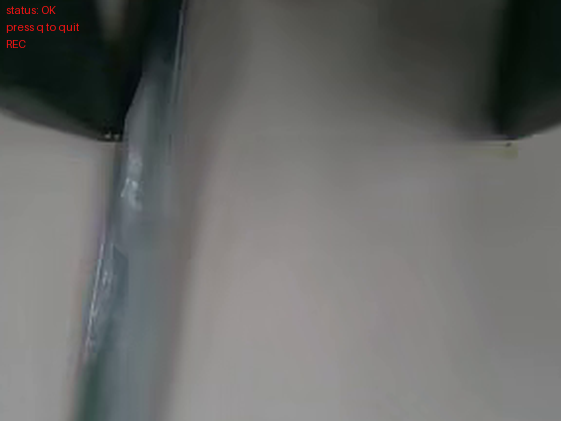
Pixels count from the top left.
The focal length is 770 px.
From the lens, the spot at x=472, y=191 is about 0.103 m away.
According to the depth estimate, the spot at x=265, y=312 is 0.109 m from the camera.
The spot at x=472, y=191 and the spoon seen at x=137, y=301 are 0.047 m apart.
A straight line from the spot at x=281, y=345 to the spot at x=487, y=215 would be 0.034 m long.
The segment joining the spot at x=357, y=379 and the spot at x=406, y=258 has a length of 0.020 m.
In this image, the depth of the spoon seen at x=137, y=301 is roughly 0.106 m.
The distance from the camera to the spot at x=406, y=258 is 0.106 m.
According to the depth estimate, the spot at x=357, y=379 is 0.112 m from the camera.
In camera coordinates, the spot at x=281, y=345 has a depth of 0.110 m.
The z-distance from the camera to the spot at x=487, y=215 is 0.103 m.
